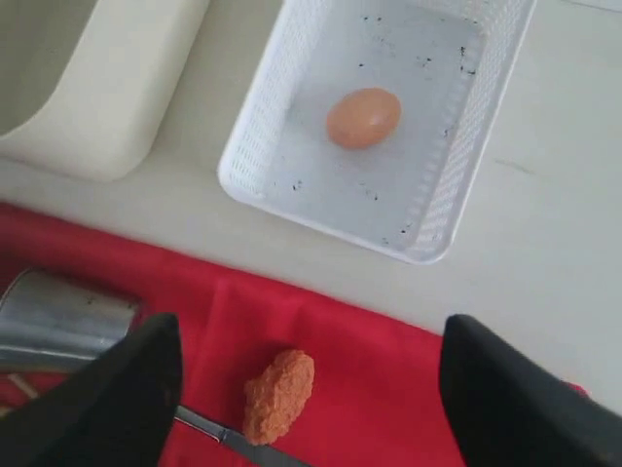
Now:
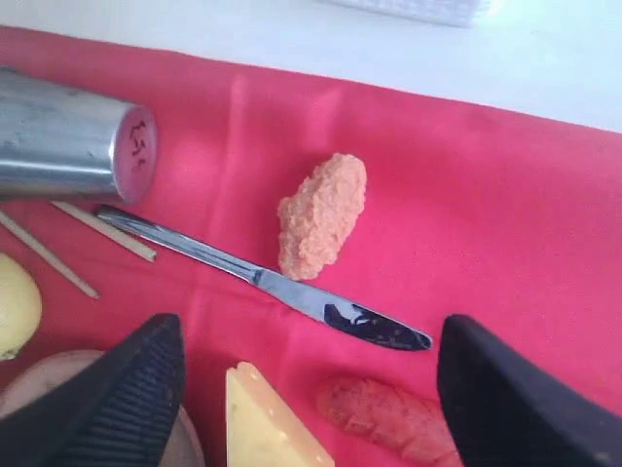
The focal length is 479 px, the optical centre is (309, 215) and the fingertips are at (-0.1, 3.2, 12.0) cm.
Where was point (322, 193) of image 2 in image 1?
[281, 385]
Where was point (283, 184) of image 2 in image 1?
[250, 369]
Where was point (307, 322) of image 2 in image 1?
out of view
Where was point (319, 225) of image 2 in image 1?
[277, 409]
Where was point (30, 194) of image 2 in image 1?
[47, 371]
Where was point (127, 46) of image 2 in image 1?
[128, 238]
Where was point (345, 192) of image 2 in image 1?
[298, 384]
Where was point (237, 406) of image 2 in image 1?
out of view
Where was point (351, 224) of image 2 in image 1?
[301, 407]
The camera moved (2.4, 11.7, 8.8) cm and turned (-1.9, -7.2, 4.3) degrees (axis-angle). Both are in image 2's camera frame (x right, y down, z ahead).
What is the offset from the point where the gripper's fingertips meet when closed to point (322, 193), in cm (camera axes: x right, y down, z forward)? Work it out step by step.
Same point in image 1: (281, 385)
Lens distortion: small
Corrected for the turn = (281, 385) rotated by (1.9, 7.2, -4.3) degrees = (353, 367)
Shift in y = 367 - 193 = 174 px
Pixels from centre = 367 - 215 = 152 px
Depth = (focal length * move down - pixels from centre * move ahead) / shift = (479 * 11.7 - 152 * 8.8) / 174 = (5604.3 - 1337.6) / 174 = 4266.7 / 174 = 24.5 cm
Right of the camera = (x - centre x) * depth / focal length = (322 - 309) * 24.5 / 479 = 0.7 cm
Down from the camera = (y - centre y) * depth / focal length = (193 - 215) * 24.5 / 479 = -1.1 cm
Offset = (right, down, depth) - fingertips = (0.7, -1.1, 24.5) - (-0.1, 3.2, 12.0) = (0.8, -4.3, 12.5) cm
Between the fingers? no
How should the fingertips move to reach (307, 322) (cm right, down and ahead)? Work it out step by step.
Same point in image 1: out of view, so can't triangulate
Depth by eye ≈ 26.4 cm
Right of the camera = (x - centre x) * depth / focal length = (307 - 309) * 26.4 / 479 = -0.1 cm
Down from the camera = (y - centre y) * depth / focal length = (322 - 215) * 26.4 / 479 = 5.9 cm
Offset = (right, down, depth) - fingertips = (-0.1, 5.9, 26.4) - (-0.1, 3.2, 12.0) = (0.0, 2.7, 14.4) cm
Between the fingers? no
